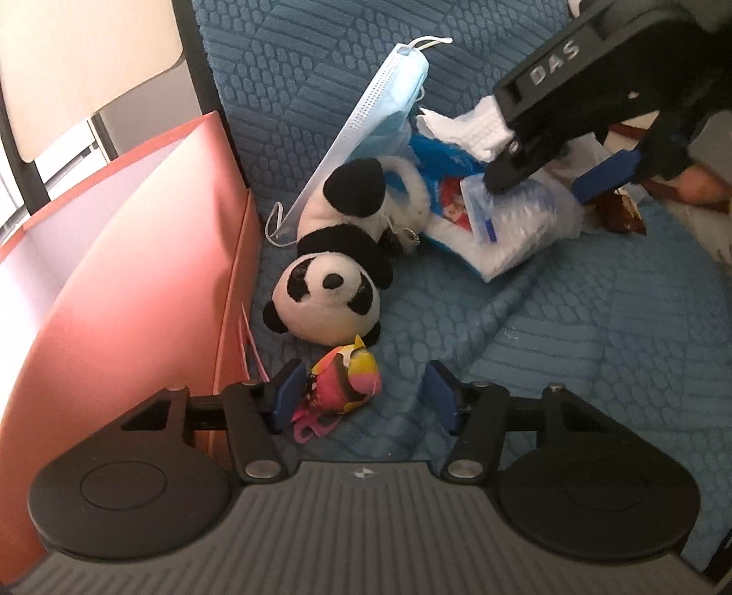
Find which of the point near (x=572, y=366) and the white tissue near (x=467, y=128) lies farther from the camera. the white tissue
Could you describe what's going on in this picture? A dark two-fingered gripper is in front of a small pink and yellow item on blue quilted fabric. Behind it are a plush panda, a light blue face mask, a white tissue and some plastic packaging. A salmon-pink bin stands on the left, and another dark mechanical part reaches in from the upper right.
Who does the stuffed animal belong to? Can't tell from the photo.
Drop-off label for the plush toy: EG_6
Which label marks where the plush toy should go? The plush toy should go to the spot labelled EG_6.
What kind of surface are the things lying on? They are lying on a blue, quilted-looking fabric surface.
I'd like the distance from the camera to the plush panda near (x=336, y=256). 18.5 cm
